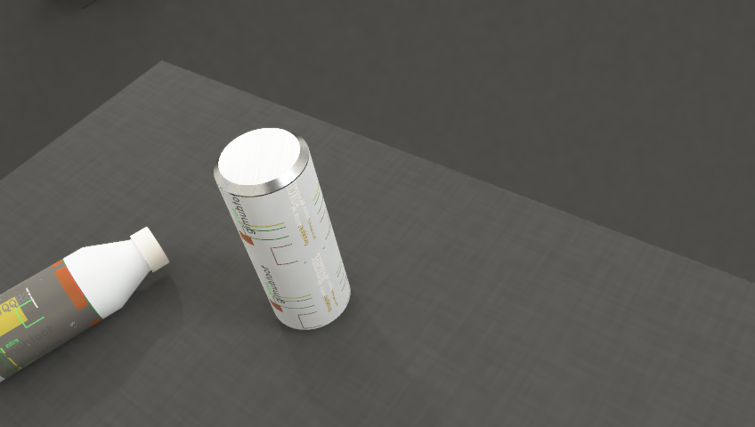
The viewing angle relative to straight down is 44 degrees.
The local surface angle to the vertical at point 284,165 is 90 degrees.
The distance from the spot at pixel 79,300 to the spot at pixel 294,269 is 15.5 centimetres.
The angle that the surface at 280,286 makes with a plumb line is 0 degrees.
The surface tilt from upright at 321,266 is 0 degrees.
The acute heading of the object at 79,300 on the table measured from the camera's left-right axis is 36 degrees.
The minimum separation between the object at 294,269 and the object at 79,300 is 7.9 centimetres.
